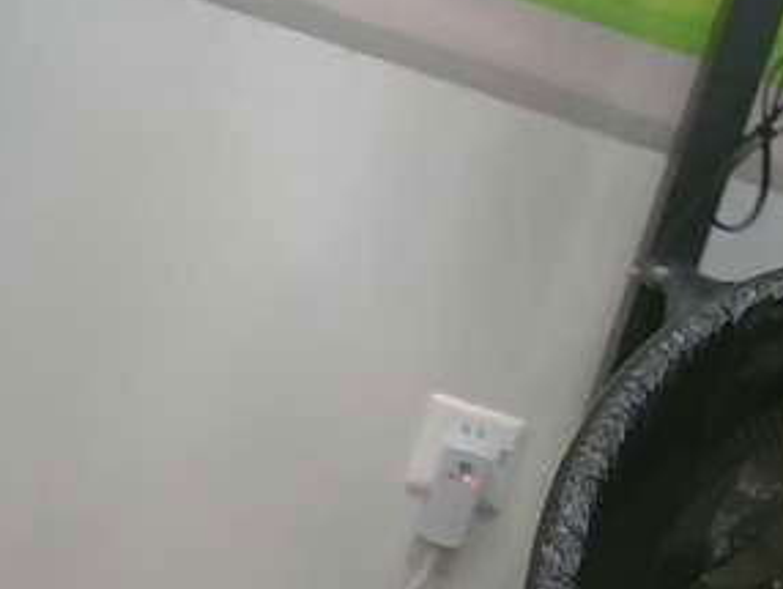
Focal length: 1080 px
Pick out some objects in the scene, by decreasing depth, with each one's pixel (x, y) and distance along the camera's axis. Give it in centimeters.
white wall socket: [447, 417], 93.8 cm
white plug adapter: [469, 464], 91.8 cm

